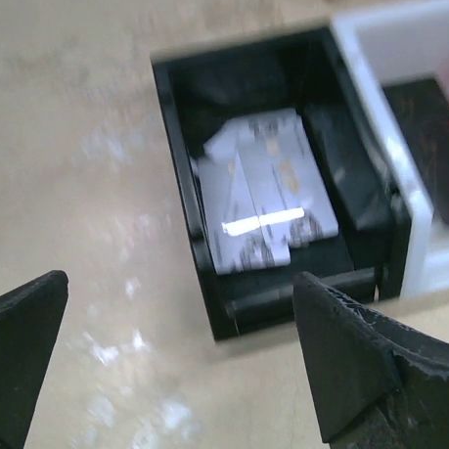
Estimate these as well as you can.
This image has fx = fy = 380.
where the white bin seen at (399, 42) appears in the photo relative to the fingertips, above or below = above
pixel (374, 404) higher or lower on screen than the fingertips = lower
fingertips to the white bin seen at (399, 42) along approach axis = 18.7 cm
